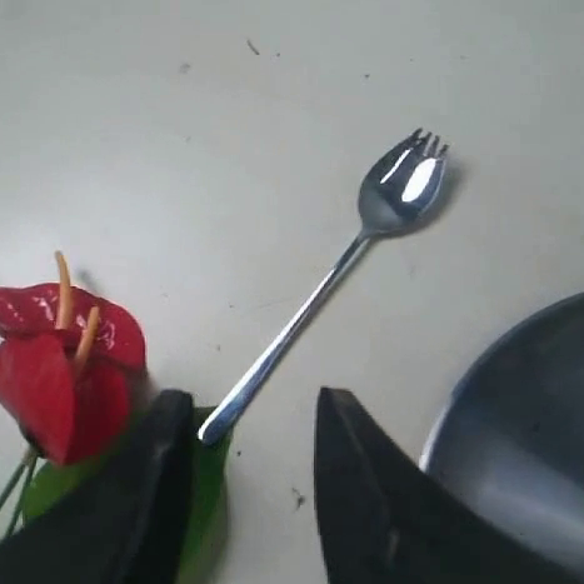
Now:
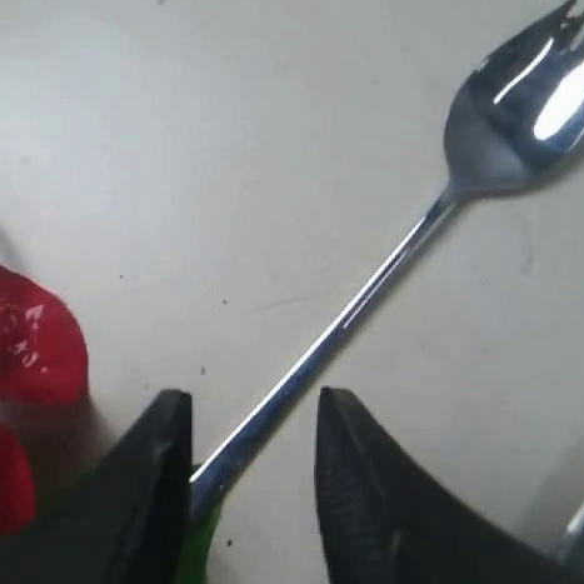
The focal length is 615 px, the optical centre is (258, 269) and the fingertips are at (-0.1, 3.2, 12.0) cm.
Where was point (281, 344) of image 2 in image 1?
[267, 328]
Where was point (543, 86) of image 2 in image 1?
[407, 172]
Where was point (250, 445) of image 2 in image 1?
[250, 391]
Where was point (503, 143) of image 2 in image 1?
[387, 204]
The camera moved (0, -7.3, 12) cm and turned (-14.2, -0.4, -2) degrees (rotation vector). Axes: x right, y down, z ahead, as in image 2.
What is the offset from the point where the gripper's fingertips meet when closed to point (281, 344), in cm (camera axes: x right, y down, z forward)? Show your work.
Match in image 1: (267, 328)
Lens distortion: small
Without the rotation = (267, 328) rotated by (14.2, 0.4, 2) degrees = (272, 175)
Parallax in y = 175 - 344 = -169 px
Pixels from centre = 175 - 269 = -94 px
Depth = (focal length * move down - pixels from centre * move ahead) / parallax = (615 * (-7.3) - (-94) * 12) / (-169) = (-4489.5 - (-1128)) / (-169) = -3361.5 / (-169) = 19.9 cm
Right of the camera = (x - centre x) * depth / focal length = (281 - 258) * 19.9 / 615 = 0.7 cm
Down from the camera = (y - centre y) * depth / focal length = (344 - 269) * 19.9 / 615 = 2.4 cm
Offset = (right, down, depth) - fingertips = (0.7, 2.4, 19.9) - (-0.1, 3.2, 12.0) = (0.8, -0.8, 7.9) cm
Would the fingertips close on that exact spot? no
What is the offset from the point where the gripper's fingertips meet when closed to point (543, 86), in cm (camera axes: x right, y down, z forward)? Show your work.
Match in image 1: (407, 172)
Lens distortion: small
Without the rotation = (407, 172) rotated by (14.2, 0.4, 2) degrees = (429, 12)
Parallax in x = 429 - 543 = -114 px
Pixels from centre = 429 - 258 = 171 px
Depth = (focal length * move right - pixels from centre * move ahead) / parallax = (615 * 0 - 171 * 12) / (-114) = (0 - 2052) / (-114) = -2052 / (-114) = 18.0 cm
Right of the camera = (x - centre x) * depth / focal length = (543 - 258) * 18.0 / 615 = 8.3 cm
Down from the camera = (y - centre y) * depth / focal length = (86 - 269) * 18.0 / 615 = -5.4 cm
Offset = (right, down, depth) - fingertips = (8.3, -5.4, 18.0) - (-0.1, 3.2, 12.0) = (8.4, -8.6, 6.0) cm
Would the fingertips close on that exact spot? no
